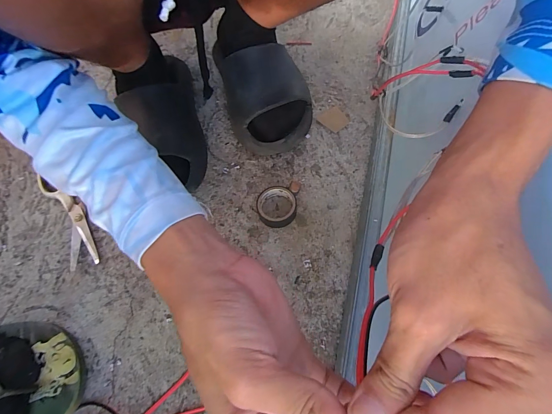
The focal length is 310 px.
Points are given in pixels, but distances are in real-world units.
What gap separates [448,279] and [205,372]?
0.115 meters

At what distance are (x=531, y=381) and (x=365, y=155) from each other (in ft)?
1.182

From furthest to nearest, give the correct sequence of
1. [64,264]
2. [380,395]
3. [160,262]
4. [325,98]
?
[325,98]
[64,264]
[160,262]
[380,395]

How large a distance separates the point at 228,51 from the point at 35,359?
455 millimetres

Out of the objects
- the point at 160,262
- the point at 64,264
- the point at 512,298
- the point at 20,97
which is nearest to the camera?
the point at 512,298

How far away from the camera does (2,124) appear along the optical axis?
22.5 centimetres

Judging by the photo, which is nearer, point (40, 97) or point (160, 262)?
point (160, 262)

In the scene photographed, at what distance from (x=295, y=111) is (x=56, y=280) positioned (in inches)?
14.81

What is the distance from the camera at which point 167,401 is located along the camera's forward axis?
31.7cm

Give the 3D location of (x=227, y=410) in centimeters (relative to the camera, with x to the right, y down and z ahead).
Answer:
(-2.3, 9.9, 15.0)

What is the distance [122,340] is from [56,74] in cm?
27.3

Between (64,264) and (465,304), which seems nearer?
(465,304)

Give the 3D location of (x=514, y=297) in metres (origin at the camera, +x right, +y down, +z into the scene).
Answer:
(0.083, 0.032, 0.108)

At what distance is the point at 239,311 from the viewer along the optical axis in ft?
0.504

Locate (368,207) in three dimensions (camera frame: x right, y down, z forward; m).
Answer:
(0.112, 0.000, 0.373)

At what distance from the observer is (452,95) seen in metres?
0.313

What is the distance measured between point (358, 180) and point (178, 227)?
0.288m

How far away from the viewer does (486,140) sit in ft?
0.444

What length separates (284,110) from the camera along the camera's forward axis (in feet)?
1.396

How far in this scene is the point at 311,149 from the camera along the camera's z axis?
17.68 inches

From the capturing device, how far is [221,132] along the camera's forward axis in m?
0.471

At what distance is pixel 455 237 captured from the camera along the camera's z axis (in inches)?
4.83
